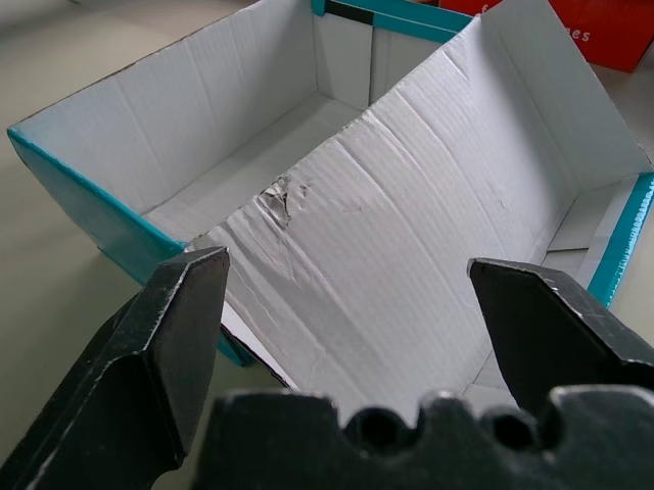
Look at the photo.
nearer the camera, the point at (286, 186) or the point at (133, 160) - the point at (286, 186)
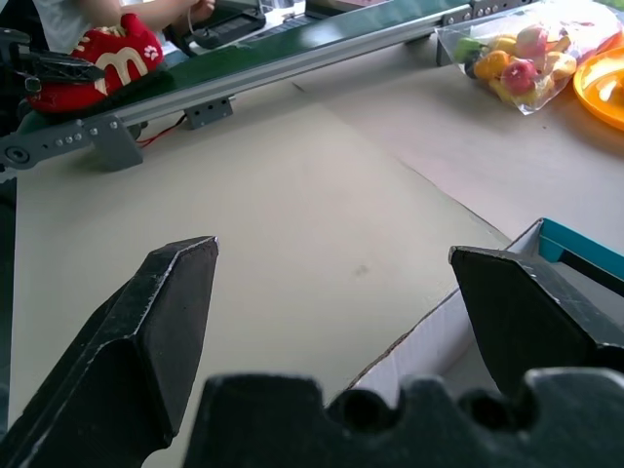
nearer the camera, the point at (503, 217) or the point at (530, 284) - the point at (530, 284)
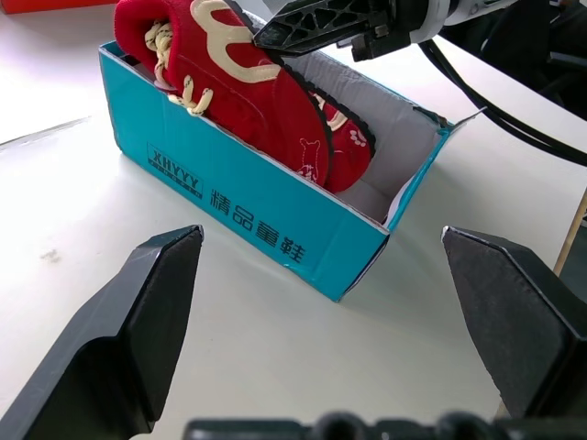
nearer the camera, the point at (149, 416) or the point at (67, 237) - the point at (149, 416)
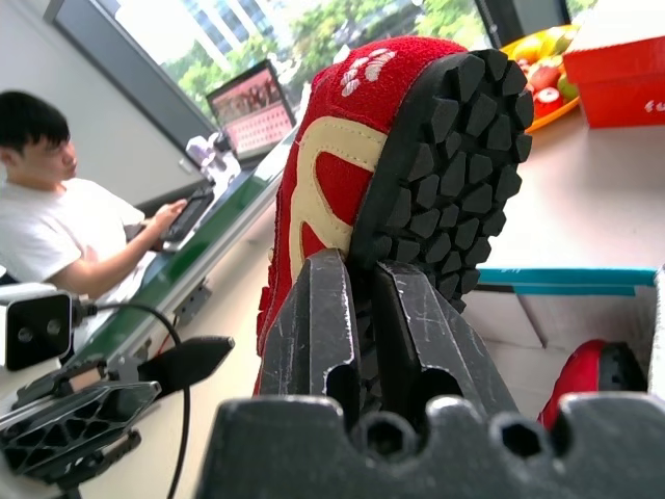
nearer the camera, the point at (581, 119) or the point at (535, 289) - the point at (535, 289)
